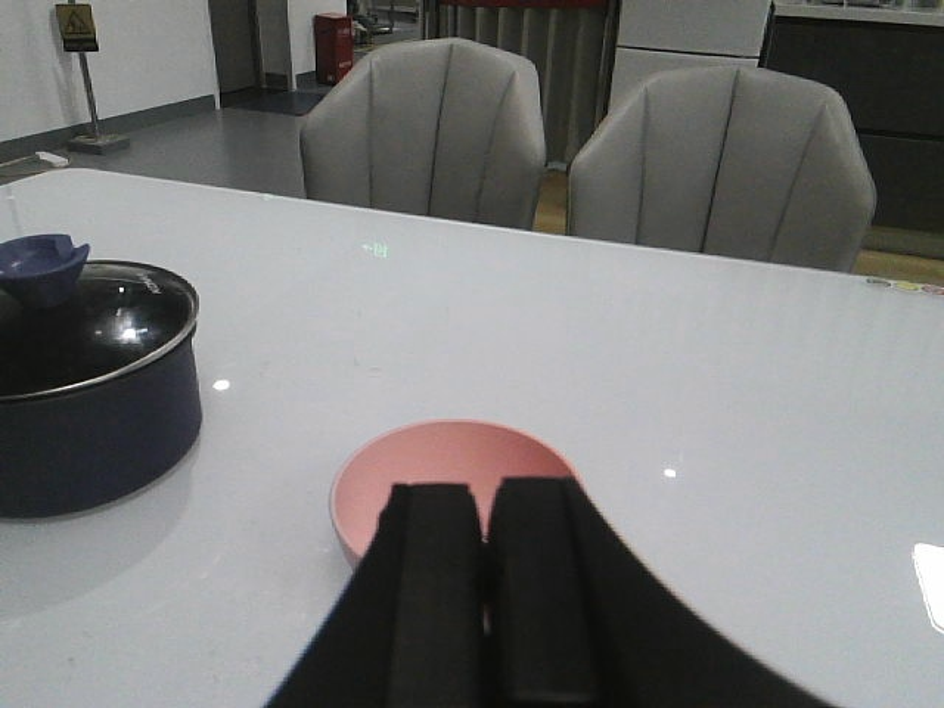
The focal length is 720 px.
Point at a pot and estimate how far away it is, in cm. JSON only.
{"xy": [99, 391], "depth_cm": 40.8}
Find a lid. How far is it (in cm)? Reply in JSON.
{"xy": [126, 313], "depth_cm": 46.2}
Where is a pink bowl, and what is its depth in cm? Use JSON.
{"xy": [474, 453], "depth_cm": 44.0}
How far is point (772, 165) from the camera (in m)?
1.201
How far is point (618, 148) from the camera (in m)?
1.232
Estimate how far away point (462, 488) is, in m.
0.107
